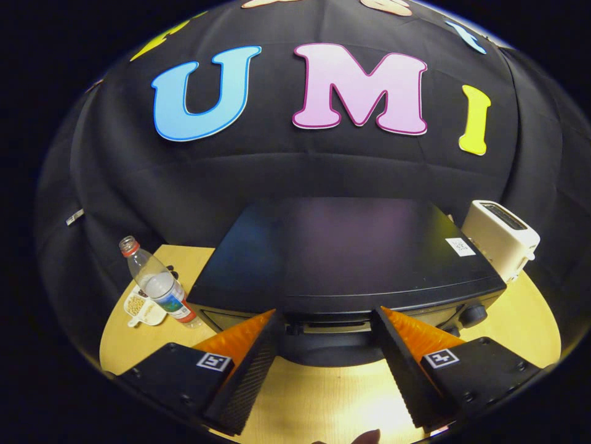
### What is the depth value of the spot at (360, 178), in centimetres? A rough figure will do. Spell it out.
Forty-eight centimetres

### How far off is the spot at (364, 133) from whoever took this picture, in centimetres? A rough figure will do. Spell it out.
Forty-two centimetres

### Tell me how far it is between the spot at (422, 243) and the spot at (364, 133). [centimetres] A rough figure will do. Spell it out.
Thirty-six centimetres

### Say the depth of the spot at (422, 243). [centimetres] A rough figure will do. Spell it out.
Nineteen centimetres

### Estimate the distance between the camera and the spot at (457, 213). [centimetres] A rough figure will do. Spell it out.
Fifty-two centimetres

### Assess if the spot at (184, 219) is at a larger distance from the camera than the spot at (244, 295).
Yes

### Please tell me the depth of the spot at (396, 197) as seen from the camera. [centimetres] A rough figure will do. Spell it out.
Fifty centimetres

